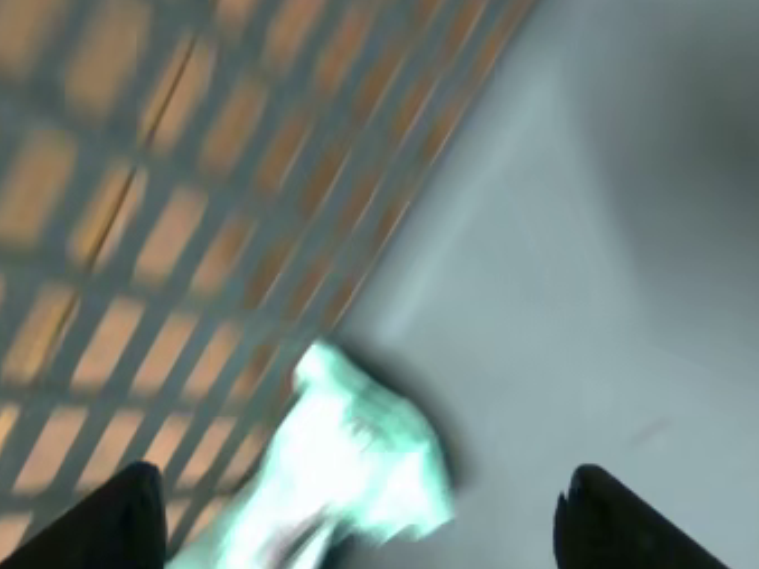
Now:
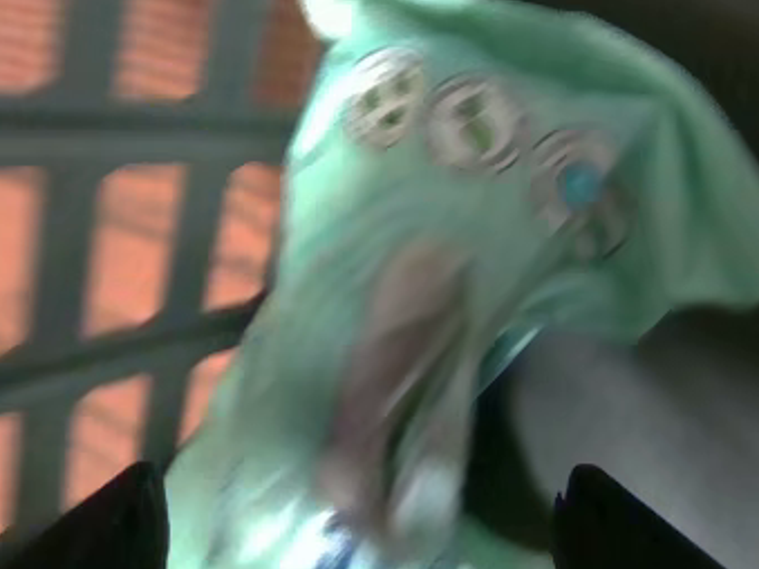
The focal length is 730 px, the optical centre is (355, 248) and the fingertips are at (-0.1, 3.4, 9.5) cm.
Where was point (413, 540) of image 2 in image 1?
out of view
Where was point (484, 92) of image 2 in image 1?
[362, 425]
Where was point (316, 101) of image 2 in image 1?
[293, 413]
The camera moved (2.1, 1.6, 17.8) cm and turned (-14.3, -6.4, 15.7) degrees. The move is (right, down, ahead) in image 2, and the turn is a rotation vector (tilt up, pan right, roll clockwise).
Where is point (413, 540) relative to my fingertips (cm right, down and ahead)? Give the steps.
In image 1: out of view, so can't triangulate
Depth by eye ≈ 10.5 cm
Right of the camera = (x − centre x) × depth / focal length = (413 − 355) × 10.5 / 730 = 0.8 cm
Down from the camera = (y − centre y) × depth / focal length = (540 − 248) × 10.5 / 730 = 4.2 cm
Offset = (right, down, depth) − fingertips = (0.8, 4.2, 10.5) − (-0.1, 3.4, 9.5) = (0.9, 0.8, 1.0) cm
Between the fingers? maybe
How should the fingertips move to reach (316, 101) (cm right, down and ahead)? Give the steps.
In image 1: (293, 413)
Lens distortion: small
Corrected for the turn = (293, 413) rotated by (14.3, 6.4, -15.7) degrees = (396, 229)
Shift in y = 229 − 101 = 128 px
Pixels from centre = 229 − 248 = -19 px
Depth = (focal length × move down − pixels from centre × move ahead) / shift = (730 × 1.6 − (-19) × 17.8) / 128 = (1168 − (-338.2)) / 128 = 1506.2 / 128 = 11.8 cm
Right of the camera = (x − centre x) × depth / focal length = (316 − 355) × 11.8 / 730 = -0.6 cm
Down from the camera = (y − centre y) × depth / focal length = (101 − 248) × 11.8 / 730 = -2.4 cm
Offset = (right, down, depth) − fingertips = (-0.6, -2.4, 11.8) − (-0.1, 3.4, 9.5) = (-0.5, -5.8, 2.3) cm
Between the fingers? no
